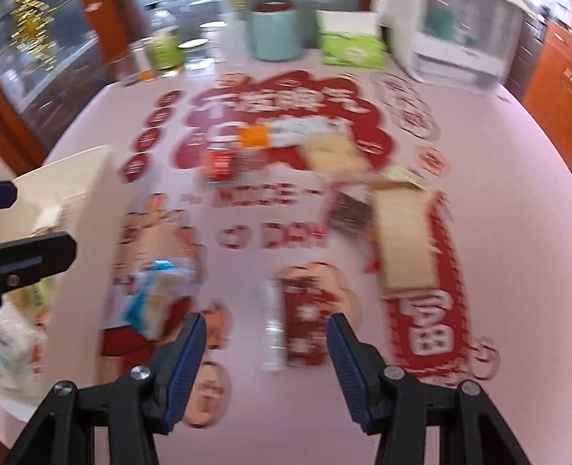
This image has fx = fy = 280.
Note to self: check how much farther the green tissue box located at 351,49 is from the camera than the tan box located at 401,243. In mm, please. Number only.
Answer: 204
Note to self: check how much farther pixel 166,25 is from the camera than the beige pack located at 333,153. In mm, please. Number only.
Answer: 145
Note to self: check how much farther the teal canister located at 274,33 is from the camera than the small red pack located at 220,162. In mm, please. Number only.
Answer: 148
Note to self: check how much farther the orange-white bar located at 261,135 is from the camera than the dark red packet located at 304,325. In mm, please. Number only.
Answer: 125
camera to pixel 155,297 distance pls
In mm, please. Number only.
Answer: 233
